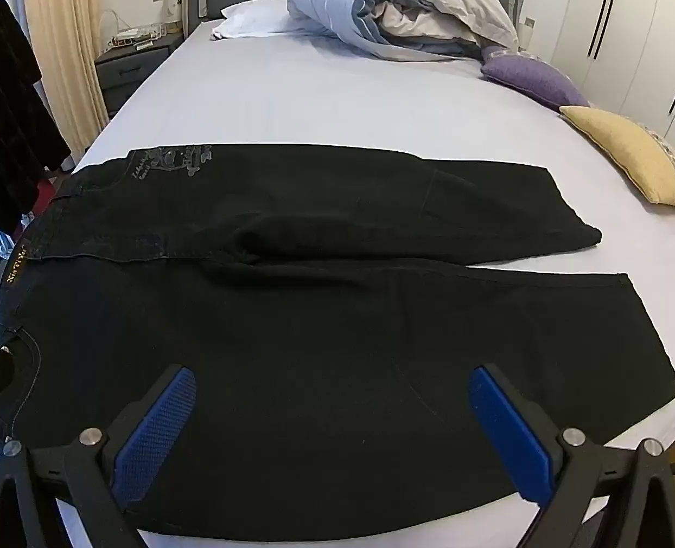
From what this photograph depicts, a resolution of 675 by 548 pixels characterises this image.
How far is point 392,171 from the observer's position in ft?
1.26

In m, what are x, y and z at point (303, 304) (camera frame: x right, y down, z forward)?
(-0.026, 0.024, 0.257)

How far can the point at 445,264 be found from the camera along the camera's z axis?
30.1 centimetres

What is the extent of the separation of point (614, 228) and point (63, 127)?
6.250ft

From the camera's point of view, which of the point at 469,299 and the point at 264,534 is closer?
the point at 264,534

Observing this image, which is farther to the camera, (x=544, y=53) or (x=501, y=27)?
(x=544, y=53)

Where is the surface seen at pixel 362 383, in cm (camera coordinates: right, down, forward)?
(1.8, 7.7, 22.4)

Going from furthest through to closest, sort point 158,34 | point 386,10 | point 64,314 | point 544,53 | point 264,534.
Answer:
point 544,53, point 158,34, point 386,10, point 64,314, point 264,534

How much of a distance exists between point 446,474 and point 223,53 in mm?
1025

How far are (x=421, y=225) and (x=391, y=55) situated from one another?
79.3cm

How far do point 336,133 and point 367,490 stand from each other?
0.45 m

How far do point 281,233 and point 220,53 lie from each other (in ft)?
2.67

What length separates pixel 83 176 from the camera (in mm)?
326

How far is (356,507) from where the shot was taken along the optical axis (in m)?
0.17

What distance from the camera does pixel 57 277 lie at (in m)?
0.23

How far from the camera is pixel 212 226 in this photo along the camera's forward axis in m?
0.29

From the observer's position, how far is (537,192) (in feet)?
1.38

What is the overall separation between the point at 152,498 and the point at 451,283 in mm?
292

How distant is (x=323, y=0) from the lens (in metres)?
0.77

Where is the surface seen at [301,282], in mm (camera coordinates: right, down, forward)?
(-29, 7, 266)

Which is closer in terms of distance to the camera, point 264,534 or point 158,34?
point 264,534

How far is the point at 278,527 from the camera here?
6.16 inches

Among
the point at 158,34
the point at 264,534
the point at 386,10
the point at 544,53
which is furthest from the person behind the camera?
the point at 544,53
